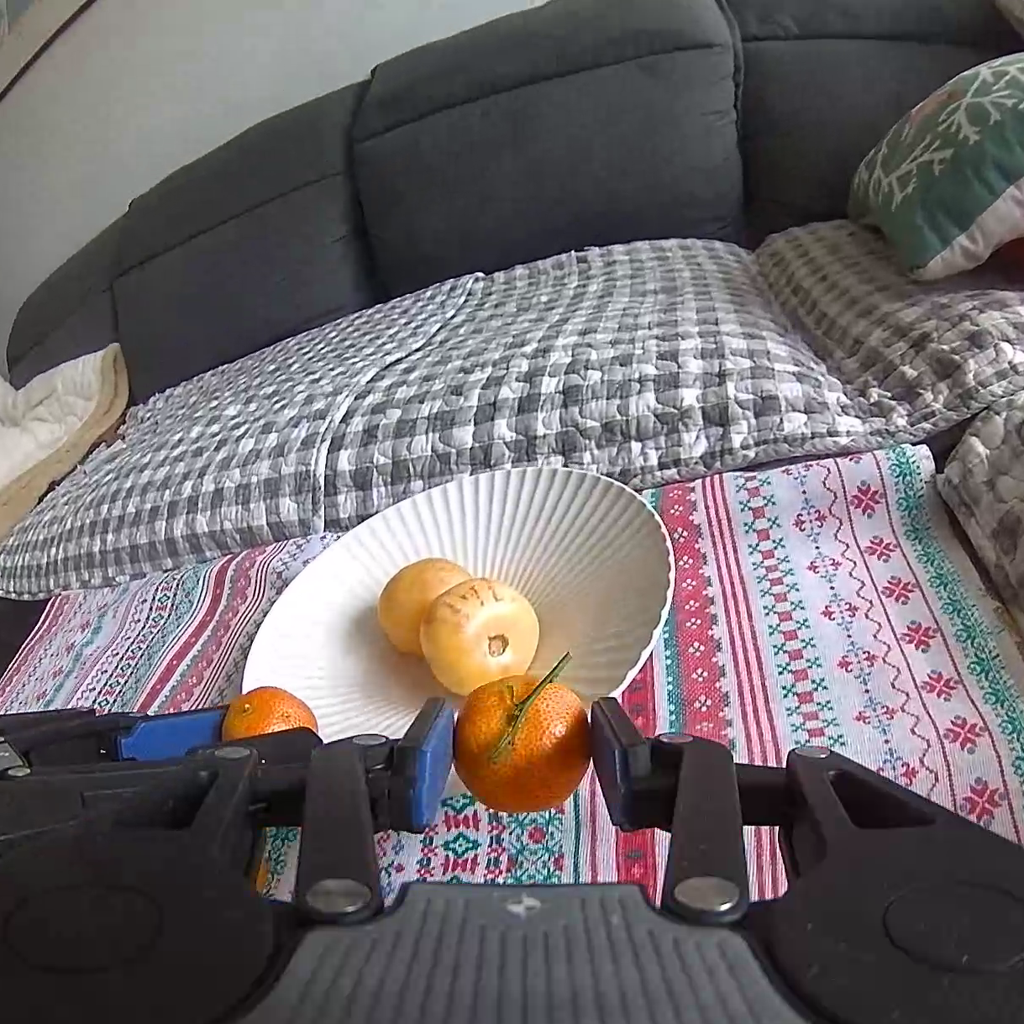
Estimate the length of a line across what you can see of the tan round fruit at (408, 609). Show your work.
True span ~ 4.6 cm
Endpoints: (389, 639), (442, 558)
Apparent span = sqrt((442 - 389)**2 + (639 - 558)**2) = 97 px
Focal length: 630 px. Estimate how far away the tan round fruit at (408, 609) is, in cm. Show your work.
Depth = focal length * true span / apparent span = 630 * 4.6 / 97 = 29.9 cm
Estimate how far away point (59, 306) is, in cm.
107.5
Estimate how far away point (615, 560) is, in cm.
28.8
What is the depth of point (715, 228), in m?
0.70
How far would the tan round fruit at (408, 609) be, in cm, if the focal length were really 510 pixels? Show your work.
Depth = focal length * true span / apparent span = 510 * 4.6 / 97 = 24.2 cm
